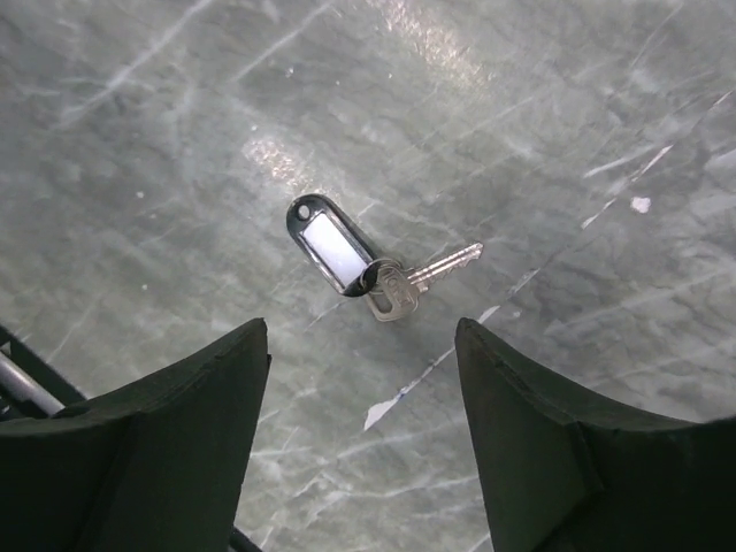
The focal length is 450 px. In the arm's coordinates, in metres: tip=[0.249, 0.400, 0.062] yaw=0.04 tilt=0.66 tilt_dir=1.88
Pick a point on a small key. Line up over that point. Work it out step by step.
Small key: at (399, 286)
Spot straight below the gripper: (387, 291)
Offset right in the picture: about 0.005 m
Offset up in the picture: about 0.003 m
Picture right, in the arm's axes = (cos(yaw), sin(yaw)) = (cos(0.04), sin(0.04)) = (0.999, 0.040)
Picture up, in the arm's axes = (-sin(yaw), cos(yaw)) = (-0.040, 0.999)
Move = offset right * picture right + offset up * picture up = 0.005 * (0.999, 0.040) + 0.003 * (-0.040, 0.999) = (0.005, 0.003) m
Target = tip + move = (0.249, 0.400) + (0.005, 0.003) = (0.254, 0.403) m
Length of the move = sqrt(0.005^2 + 0.003^2) = 0.006 m
Lined up before the move (within 0.02 m)? 0.006 < 0.02, so yes
